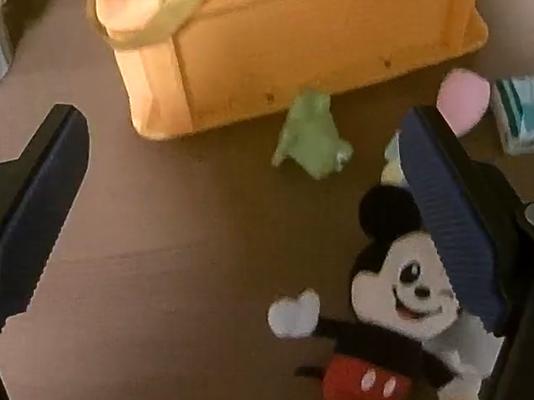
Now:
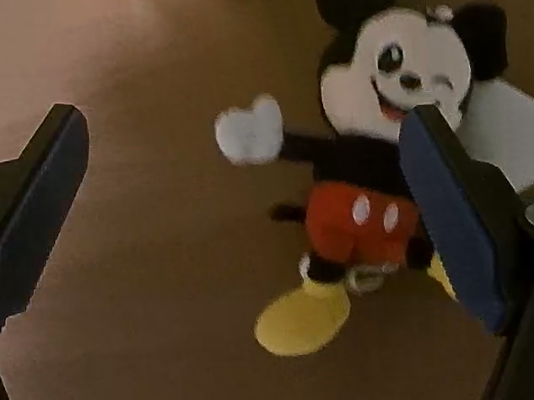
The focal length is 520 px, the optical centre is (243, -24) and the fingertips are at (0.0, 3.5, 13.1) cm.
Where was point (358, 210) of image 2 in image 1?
[366, 380]
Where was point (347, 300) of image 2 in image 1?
out of view
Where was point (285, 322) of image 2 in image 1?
out of view
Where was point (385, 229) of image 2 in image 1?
[384, 395]
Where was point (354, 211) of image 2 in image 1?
[363, 381]
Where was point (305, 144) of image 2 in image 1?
[333, 325]
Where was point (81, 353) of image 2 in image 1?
out of view
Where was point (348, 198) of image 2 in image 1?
[360, 371]
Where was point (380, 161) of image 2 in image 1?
[389, 344]
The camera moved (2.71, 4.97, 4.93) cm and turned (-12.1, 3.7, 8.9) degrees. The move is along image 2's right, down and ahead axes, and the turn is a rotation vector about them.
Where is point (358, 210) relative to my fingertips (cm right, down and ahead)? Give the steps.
In image 1: (366, 380)
Lens distortion: too large to triangulate
Estimated depth ≈ 16.2 cm
Right of the camera ≈ 4.0 cm
Down from the camera ≈ 8.0 cm
From the fingertips = (right, down, depth) - fingertips = (4.0, 8.0, 16.2) - (0.0, 3.5, 13.1) = (4.0, 4.5, 3.1) cm
Would the fingertips close on that exact spot? no
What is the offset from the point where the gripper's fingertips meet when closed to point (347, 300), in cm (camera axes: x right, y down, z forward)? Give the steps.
In image 1: out of view, so can't triangulate
Estimated depth ≈ 15.5 cm
Right of the camera ≈ 3.7 cm
Down from the camera ≈ 11.4 cm
From the fingertips = (right, down, depth) - fingertips = (3.7, 11.4, 15.5) - (0.0, 3.5, 13.1) = (3.7, 7.9, 2.4) cm
Would the fingertips close on that exact spot? no
